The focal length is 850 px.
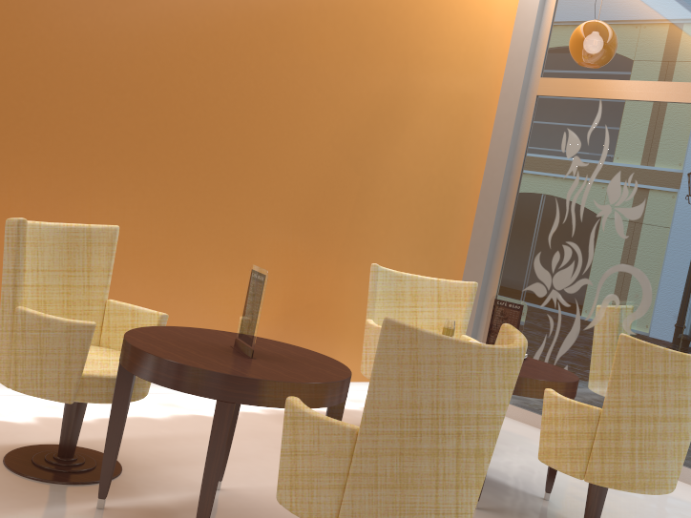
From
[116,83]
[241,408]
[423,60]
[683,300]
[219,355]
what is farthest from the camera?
[423,60]

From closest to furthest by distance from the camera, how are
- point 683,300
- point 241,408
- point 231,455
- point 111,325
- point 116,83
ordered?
point 111,325
point 231,455
point 116,83
point 241,408
point 683,300

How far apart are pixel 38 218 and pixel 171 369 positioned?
72.5 inches

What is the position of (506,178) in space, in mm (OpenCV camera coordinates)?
(1279, -638, 6657)

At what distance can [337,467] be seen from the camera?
2.51 m

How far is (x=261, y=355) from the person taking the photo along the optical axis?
3.32m

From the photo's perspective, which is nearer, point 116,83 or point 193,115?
point 116,83

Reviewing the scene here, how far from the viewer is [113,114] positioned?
14.9 feet

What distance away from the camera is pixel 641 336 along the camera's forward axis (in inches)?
227

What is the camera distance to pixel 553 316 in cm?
628

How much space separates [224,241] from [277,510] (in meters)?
1.99

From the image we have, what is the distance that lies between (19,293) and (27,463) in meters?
0.74

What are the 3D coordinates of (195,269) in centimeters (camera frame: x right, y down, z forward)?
(-88, 6, 506)

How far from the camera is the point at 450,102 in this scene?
6.35 m

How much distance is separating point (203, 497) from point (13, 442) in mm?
1376

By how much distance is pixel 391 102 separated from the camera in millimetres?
5921

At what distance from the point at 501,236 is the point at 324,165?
1812 millimetres

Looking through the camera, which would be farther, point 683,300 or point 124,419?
point 683,300

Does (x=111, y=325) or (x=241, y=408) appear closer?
(x=111, y=325)

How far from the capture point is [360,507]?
2.49 meters

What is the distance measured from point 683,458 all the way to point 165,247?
295cm

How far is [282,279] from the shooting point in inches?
218

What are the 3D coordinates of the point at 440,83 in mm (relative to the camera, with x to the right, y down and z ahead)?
(706, -1306, 6232)
